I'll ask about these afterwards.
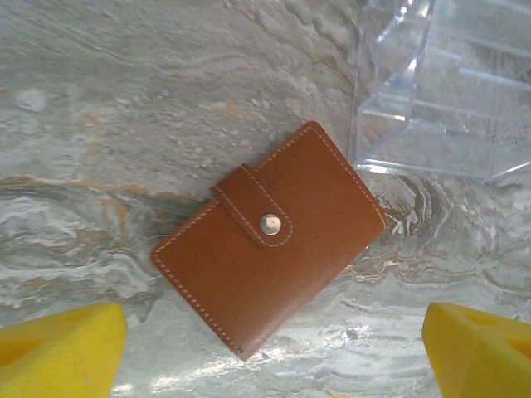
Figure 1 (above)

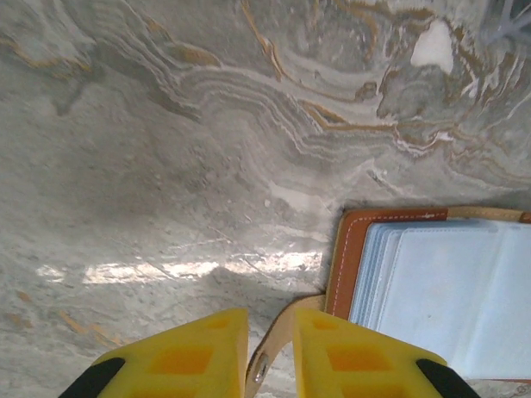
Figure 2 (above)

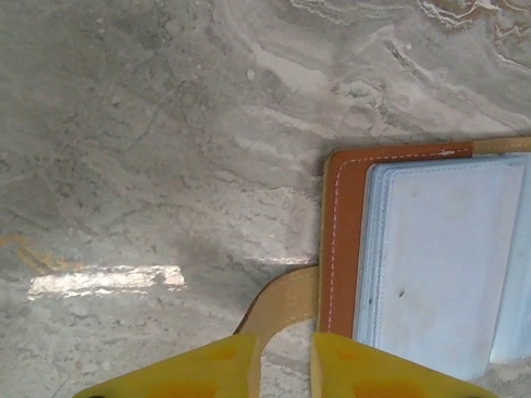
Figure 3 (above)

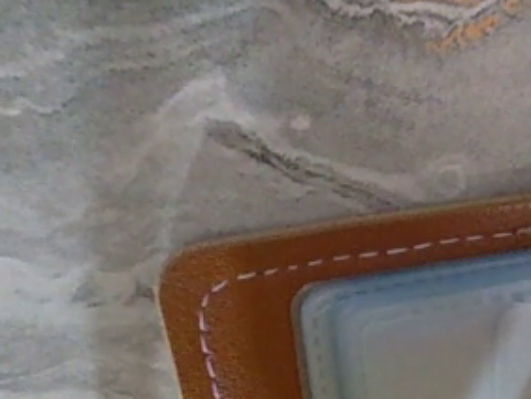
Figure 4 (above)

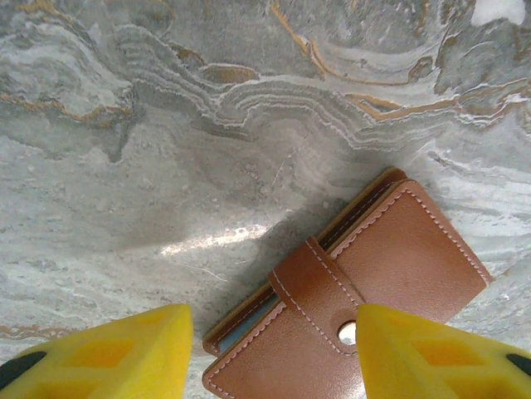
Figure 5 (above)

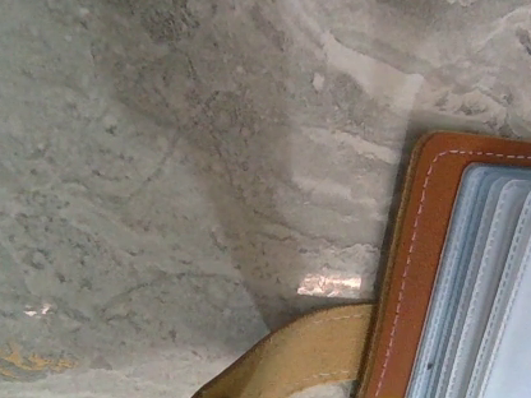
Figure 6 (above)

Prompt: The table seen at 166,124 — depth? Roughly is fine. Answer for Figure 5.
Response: 10 centimetres

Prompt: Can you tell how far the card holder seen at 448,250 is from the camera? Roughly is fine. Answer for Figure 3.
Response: 15 centimetres

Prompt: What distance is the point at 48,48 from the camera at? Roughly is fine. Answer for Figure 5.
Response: 8 centimetres

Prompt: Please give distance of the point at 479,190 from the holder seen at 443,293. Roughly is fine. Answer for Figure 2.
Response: 5 centimetres

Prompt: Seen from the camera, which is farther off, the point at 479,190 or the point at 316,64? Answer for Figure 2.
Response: the point at 479,190

